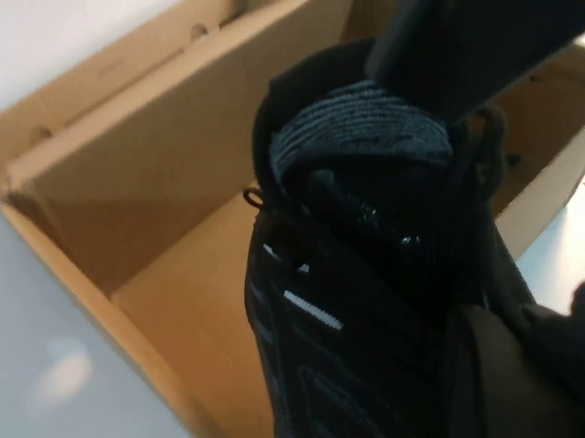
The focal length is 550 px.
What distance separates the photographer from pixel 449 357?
113 millimetres

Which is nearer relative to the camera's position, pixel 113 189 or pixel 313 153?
pixel 313 153

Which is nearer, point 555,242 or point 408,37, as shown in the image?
point 408,37

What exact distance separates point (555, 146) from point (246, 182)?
244 mm

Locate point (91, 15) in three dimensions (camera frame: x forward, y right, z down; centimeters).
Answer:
(59.3, -20.9, -22.9)

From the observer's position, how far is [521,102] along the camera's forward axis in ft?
1.348

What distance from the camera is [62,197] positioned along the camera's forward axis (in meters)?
0.355

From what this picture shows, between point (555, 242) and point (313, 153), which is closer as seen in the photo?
point (313, 153)

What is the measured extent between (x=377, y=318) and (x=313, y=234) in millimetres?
27

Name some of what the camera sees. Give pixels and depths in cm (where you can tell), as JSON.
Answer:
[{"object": "shoe", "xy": [338, 301]}, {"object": "box floor", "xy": [183, 301], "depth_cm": 42.2}]

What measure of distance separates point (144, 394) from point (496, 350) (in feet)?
1.100

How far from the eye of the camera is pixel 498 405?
75 mm

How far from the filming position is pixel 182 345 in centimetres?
40.0

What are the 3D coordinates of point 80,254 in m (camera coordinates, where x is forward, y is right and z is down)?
(0.388, -0.145, 0.016)

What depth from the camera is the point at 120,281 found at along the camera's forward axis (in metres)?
0.431

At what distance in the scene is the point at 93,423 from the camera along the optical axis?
37.7 cm

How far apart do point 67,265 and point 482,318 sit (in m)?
0.259

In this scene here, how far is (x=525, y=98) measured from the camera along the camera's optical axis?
1.334 feet
